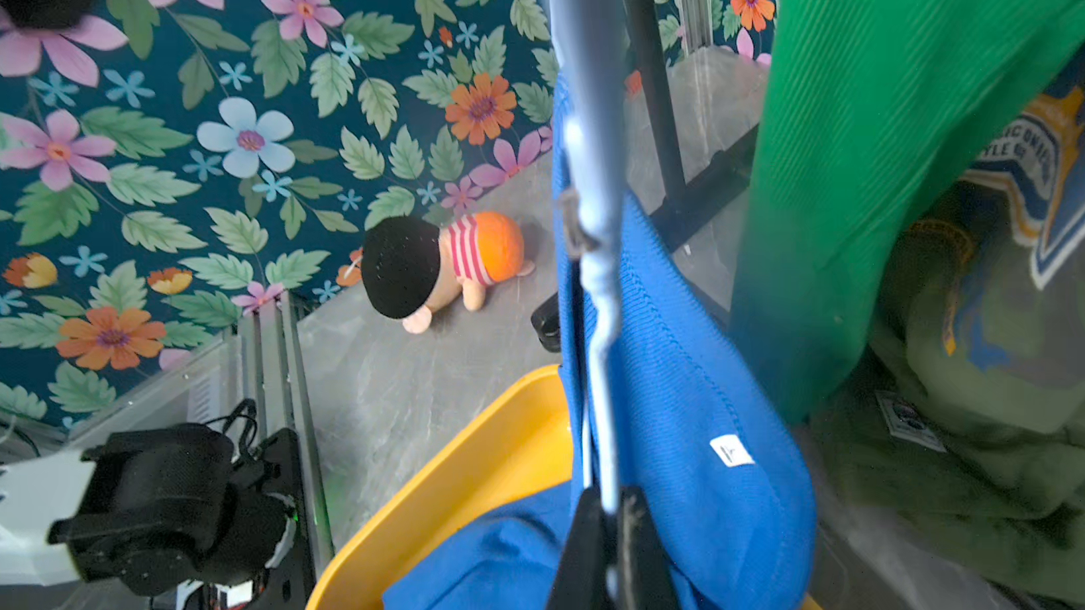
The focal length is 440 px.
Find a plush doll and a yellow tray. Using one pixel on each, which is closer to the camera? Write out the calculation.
Plush doll: pixel (422, 263), depth ≈ 48.0 cm
Yellow tray: pixel (506, 457), depth ≈ 37.4 cm
Comparison: 37.4 < 48.0
Closer: yellow tray
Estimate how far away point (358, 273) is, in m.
0.679
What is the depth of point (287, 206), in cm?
58.0
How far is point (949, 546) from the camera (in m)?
0.258
